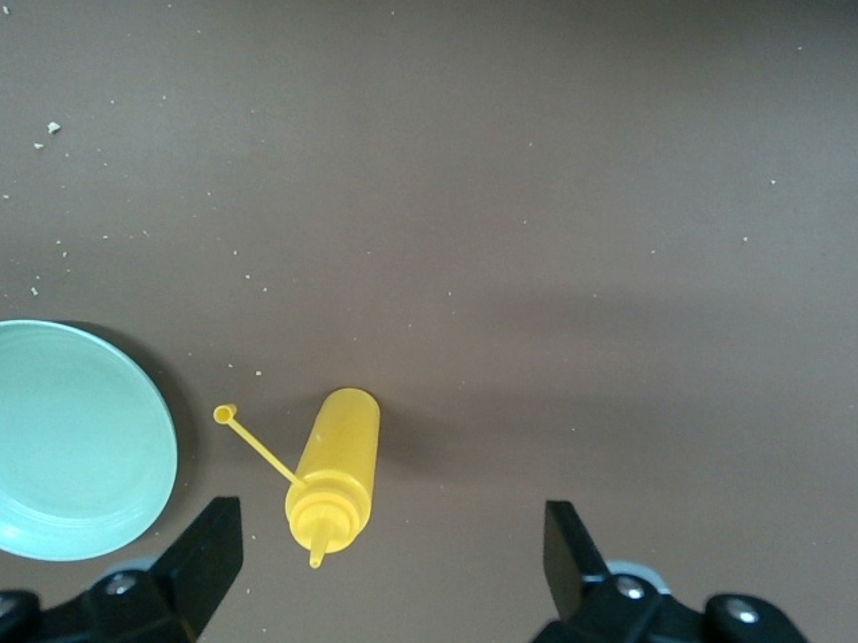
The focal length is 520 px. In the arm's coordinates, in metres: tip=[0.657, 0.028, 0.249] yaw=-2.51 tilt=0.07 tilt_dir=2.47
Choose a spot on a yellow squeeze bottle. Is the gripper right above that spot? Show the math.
Yellow squeeze bottle: pixel (329, 498)
Where the gripper would land: (409, 342)
Offset right in the picture ~ -0.043 m
Offset up in the picture ~ -0.053 m
Picture right, in the arm's axes = (cos(yaw), sin(yaw)) = (cos(-2.51), sin(-2.51)) = (-0.807, -0.590)
Picture up, in the arm's axes = (-sin(yaw), cos(yaw)) = (0.590, -0.807)
Move = offset right * picture right + offset up * picture up = -0.043 * (-0.807, -0.590) + (-0.053) * (0.590, -0.807) = (0.003, 0.068) m
New position = tip + move = (0.657, 0.028) + (0.003, 0.068) = (0.660, 0.096) m
Distance to move = sqrt(0.003**2 + 0.068**2) = 0.068 m
Lined up (within 0.02 m)? 0.068 >= 0.02, so no
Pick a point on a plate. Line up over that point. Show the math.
Plate: pixel (87, 436)
Where the gripper would land: (409, 342)
Offset right in the picture ~ -0.260 m
Offset up in the picture ~ -0.071 m
Picture right, in the arm's axes = (cos(yaw), sin(yaw)) = (cos(-2.51), sin(-2.51)) = (-0.807, -0.590)
Picture up, in the arm's axes = (-sin(yaw), cos(yaw)) = (0.590, -0.807)
Move = offset right * picture right + offset up * picture up = -0.260 * (-0.807, -0.590) + (-0.071) * (0.590, -0.807) = (0.168, 0.211) m
New position = tip + move = (0.657, 0.028) + (0.168, 0.211) = (0.825, 0.239) m
Distance to move = sqrt(0.168**2 + 0.211**2) = 0.270 m
Lined up before the move (within 0.02 m)? 0.270 >= 0.02, so no
